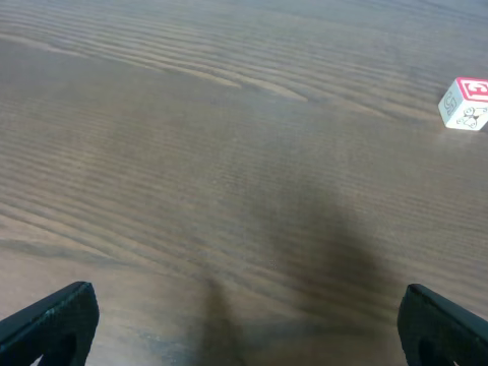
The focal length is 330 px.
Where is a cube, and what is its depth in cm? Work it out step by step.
Location: (470, 105)
Endpoints: (450, 87), (487, 120)
Apparent size = √((487 − 450)² + (120 − 87)²) = 50 px
True size ≈ 4.0 cm
Depth = focal length × true size / apparent size = 330 × 4.0 / 50 = 26.4 cm
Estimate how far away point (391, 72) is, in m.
0.322
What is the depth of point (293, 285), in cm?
20.1
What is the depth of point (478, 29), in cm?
37.3
